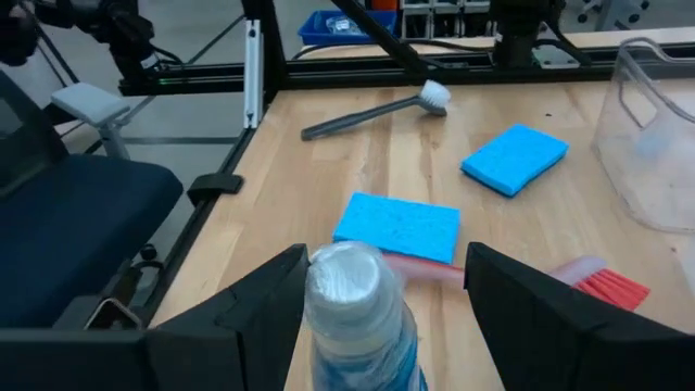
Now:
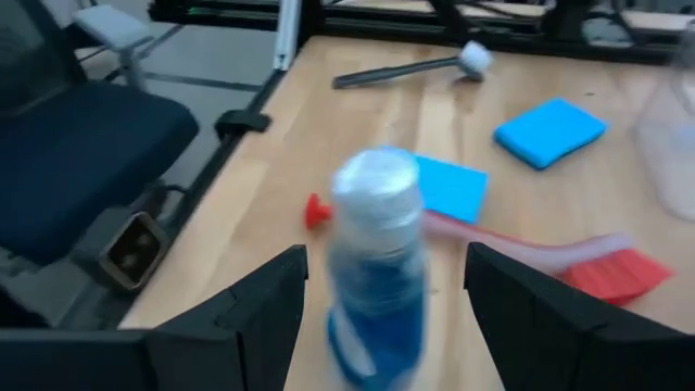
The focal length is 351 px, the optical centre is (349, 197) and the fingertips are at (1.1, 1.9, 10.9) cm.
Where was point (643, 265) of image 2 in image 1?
[621, 285]
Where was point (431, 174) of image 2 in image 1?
[405, 216]
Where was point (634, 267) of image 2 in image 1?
[613, 288]
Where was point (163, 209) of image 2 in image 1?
[139, 286]
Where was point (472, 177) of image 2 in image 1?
[445, 214]
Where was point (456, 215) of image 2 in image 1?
[432, 257]
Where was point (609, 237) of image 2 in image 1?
[586, 258]
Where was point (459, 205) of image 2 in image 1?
[434, 246]
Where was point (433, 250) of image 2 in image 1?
[414, 296]
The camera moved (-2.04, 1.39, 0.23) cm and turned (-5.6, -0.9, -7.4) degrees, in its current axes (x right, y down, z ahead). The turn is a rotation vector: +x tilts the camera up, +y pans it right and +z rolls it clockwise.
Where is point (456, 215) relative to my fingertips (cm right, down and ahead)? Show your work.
Same point in image 1: (432, 257)
Lens distortion: small
With the camera's turn undone = (432, 257) rotated by (5.6, 0.9, 7.4) degrees = (431, 233)
Disparity in x = 431 − 456 = -25 px
Pixels from centre = 431 − 349 = 82 px
Depth = (focal length × move right − pixels from centre × move ahead) / disparity = (351 × (-2.04) − 82 × 0.23) / (-25) = (-716.04 − 18.86) / (-25) = -734.9 / (-25) = 29.4 cm
Right of the camera = (x − centre x) × depth / focal length = (456 − 349) × 29.4 / 351 = 9.0 cm
Down from the camera = (y − centre y) × depth / focal length = (215 − 197) × 29.4 / 351 = 1.5 cm
Offset = (right, down, depth) − fingertips = (9.0, 1.5, 29.4) − (1.1, 1.9, 10.9) = (7.9, -0.4, 18.5) cm
Between the fingers? no
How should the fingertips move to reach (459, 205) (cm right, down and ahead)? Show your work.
Same point in image 1: (434, 246)
Lens distortion: small
With the camera's turn undone = (434, 246) rotated by (5.6, 0.9, 7.4) degrees = (434, 222)
Disparity in x = 434 − 459 = -25 px
Pixels from centre = 434 − 349 = 85 px
Depth = (focal length × move right − pixels from centre × move ahead) / disparity = (351 × (-2.04) − 85 × 0.23) / (-25) = (-716.04 − 19.55) / (-25) = -735.59 / (-25) = 29.4 cm
Right of the camera = (x − centre x) × depth / focal length = (459 − 349) × 29.4 / 351 = 9.2 cm
Down from the camera = (y − centre y) × depth / focal length = (205 − 197) × 29.4 / 351 = 0.7 cm
Offset = (right, down, depth) − fingertips = (9.2, 0.7, 29.4) − (1.1, 1.9, 10.9) = (8.1, -1.2, 18.5) cm
Between the fingers? no
